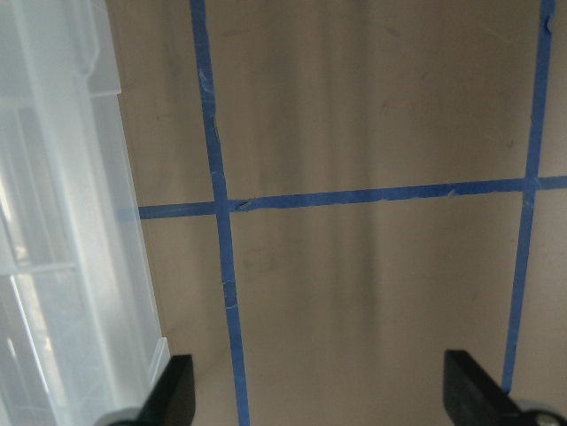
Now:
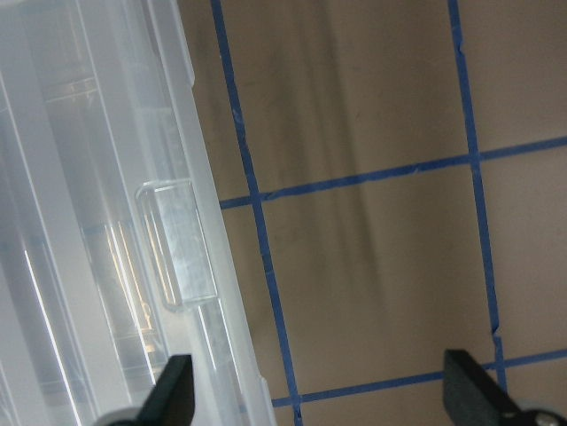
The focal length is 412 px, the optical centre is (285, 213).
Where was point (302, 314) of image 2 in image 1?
[270, 361]
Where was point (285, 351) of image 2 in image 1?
[243, 401]
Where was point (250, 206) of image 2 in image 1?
[213, 216]
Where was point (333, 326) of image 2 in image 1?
[308, 377]
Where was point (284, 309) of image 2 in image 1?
[247, 353]
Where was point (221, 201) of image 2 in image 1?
[170, 206]
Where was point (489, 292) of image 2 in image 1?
[509, 351]
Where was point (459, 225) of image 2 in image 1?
[491, 270]
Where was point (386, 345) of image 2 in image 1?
[372, 403]
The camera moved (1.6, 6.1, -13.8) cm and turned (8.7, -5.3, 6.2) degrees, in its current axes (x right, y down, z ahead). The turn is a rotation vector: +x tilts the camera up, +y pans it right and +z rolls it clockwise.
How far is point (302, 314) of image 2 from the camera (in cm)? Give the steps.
In image 1: (270, 361)
Lens distortion: small
Without the rotation = (270, 361) rotated by (-8.7, 5.3, -6.2) degrees = (329, 435)
Disparity in y = 435 - 314 = 121 px
Pixels from centre = 435 - 213 = 222 px
Depth = (focal length * move down - pixels from centre * move ahead) / disparity = (412 * 6.1 - 222 * (-13.8)) / 121 = (2513.2 - (-3063.6)) / 121 = 5576.8 / 121 = 46.1 cm
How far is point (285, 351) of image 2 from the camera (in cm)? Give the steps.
In image 1: (243, 401)
Lens distortion: small
Without the rotation = (243, 401) rotated by (-8.7, 5.3, -6.2) degrees = (305, 484)
Disparity in y = 484 - 351 = 133 px
Pixels from centre = 484 - 213 = 271 px
Depth = (focal length * move down - pixels from centre * move ahead) / disparity = (412 * 6.1 - 271 * (-13.8)) / 133 = (2513.2 - (-3739.8)) / 133 = 6253 / 133 = 47.0 cm
